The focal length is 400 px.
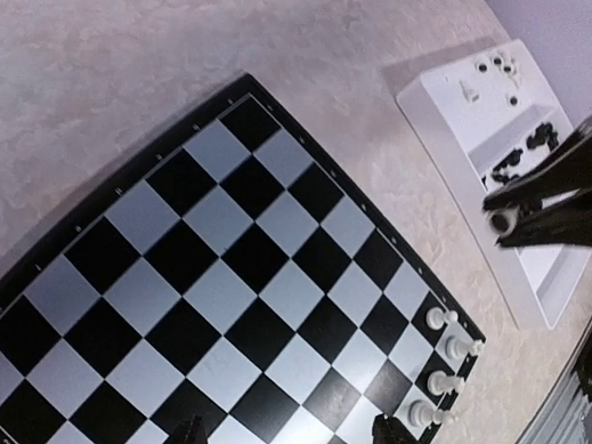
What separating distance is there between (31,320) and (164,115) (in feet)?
0.503

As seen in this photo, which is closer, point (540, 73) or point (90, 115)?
point (90, 115)

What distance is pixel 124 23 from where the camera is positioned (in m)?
0.257

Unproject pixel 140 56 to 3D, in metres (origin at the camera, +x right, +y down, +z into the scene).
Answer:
(-0.109, -0.119, 0.256)

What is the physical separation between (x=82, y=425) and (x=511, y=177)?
434 millimetres

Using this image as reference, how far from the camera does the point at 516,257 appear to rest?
0.317 meters

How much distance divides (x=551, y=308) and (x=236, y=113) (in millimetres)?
345

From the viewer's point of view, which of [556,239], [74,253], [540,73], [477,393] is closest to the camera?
[556,239]

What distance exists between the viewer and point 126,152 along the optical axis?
23.7 centimetres

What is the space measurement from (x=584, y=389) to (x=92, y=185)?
0.556 metres

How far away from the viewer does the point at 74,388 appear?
0.176 m

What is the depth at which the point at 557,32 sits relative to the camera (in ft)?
1.641

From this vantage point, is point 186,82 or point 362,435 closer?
point 362,435

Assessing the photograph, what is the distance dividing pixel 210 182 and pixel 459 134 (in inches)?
10.23

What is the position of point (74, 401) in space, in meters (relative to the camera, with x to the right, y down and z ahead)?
(-0.116, 0.093, 0.174)

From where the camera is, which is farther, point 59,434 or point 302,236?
point 302,236

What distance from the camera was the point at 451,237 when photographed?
33.4cm

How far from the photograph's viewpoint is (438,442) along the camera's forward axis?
27.9cm

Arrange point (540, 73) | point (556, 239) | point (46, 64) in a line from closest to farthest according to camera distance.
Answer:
point (556, 239) → point (46, 64) → point (540, 73)

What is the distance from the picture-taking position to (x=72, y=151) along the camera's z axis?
222 millimetres

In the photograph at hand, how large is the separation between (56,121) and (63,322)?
12.7 cm

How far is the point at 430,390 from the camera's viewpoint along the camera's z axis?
0.264 metres

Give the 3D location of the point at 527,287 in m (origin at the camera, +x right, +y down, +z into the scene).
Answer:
(0.209, 0.056, 0.319)
